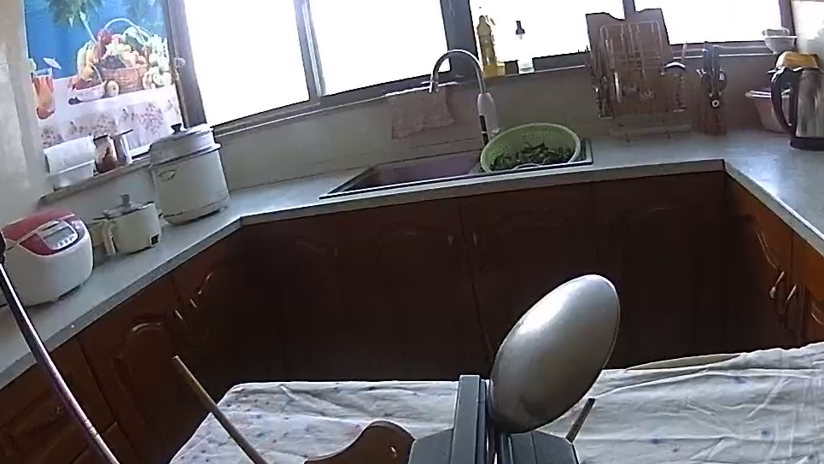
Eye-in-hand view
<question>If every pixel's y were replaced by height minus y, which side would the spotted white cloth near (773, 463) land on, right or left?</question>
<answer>Right</answer>
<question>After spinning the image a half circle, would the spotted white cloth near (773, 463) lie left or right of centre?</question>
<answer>Left</answer>
